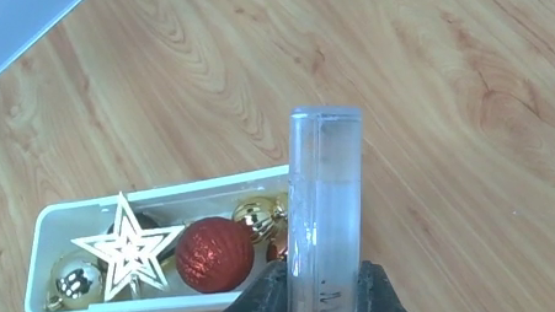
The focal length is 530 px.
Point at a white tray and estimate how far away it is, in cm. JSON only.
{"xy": [203, 198], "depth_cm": 42.9}
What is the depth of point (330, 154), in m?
0.129
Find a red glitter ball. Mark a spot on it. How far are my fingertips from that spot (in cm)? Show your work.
Where the fingertips would meet: pixel (316, 277), depth ≈ 14.9 cm
Red glitter ball: pixel (214, 246), depth ≈ 37.4 cm
Forward = object depth - fingertip depth = 37.4 - 14.9 = 22.5 cm
Right of the fingertips ≈ -8.1 cm
Down from the fingertips ≈ 0.5 cm
Straight-line distance = √(forward² + right² + down²) = √(22.5² + (-8.1)² + 0.5²) = 23.9 cm
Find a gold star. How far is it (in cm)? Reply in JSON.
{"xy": [131, 246], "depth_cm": 43.0}
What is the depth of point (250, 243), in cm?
38.9
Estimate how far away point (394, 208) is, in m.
0.422
